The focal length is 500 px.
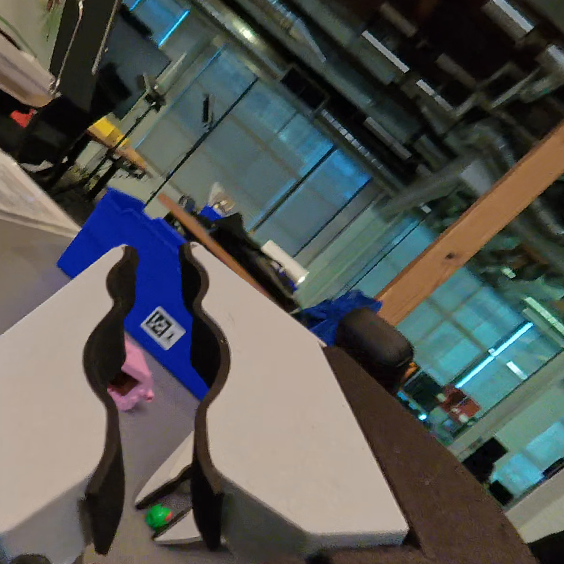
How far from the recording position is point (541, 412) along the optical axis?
506.2 cm

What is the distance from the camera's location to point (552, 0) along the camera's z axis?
2746 millimetres

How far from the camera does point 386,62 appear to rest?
15.682ft

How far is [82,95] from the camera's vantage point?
0.455 m

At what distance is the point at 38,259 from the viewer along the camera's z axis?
46.7cm

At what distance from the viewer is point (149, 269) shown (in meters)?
0.502
